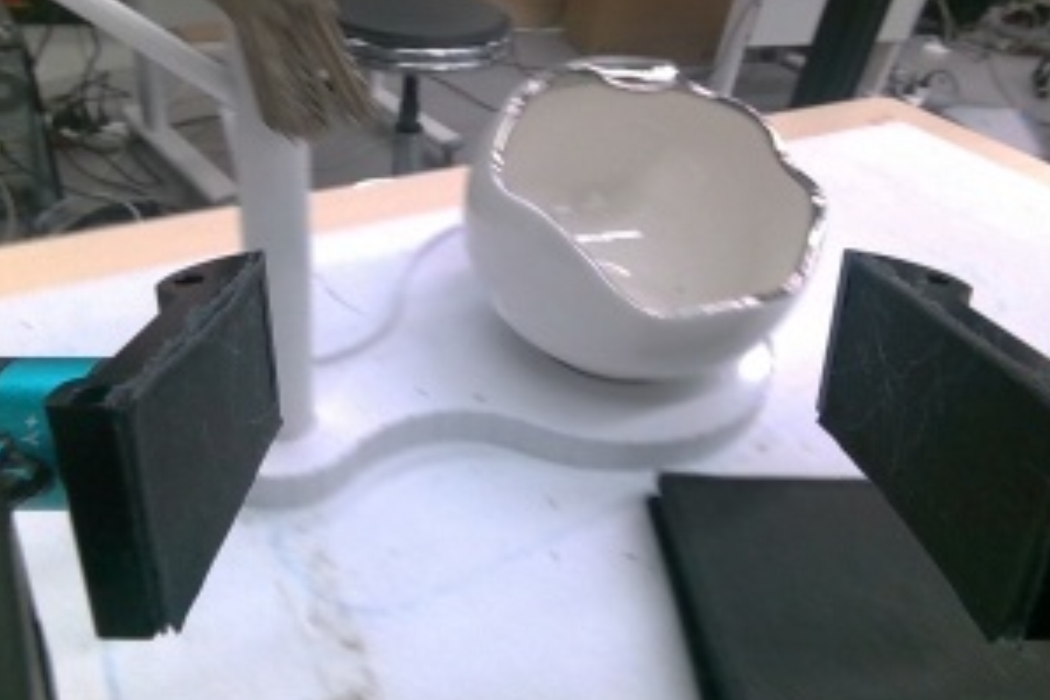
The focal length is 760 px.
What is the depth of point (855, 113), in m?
0.711
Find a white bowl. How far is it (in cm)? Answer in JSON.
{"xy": [645, 211], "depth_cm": 34.5}
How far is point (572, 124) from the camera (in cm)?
31.6
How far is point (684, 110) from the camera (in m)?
0.322
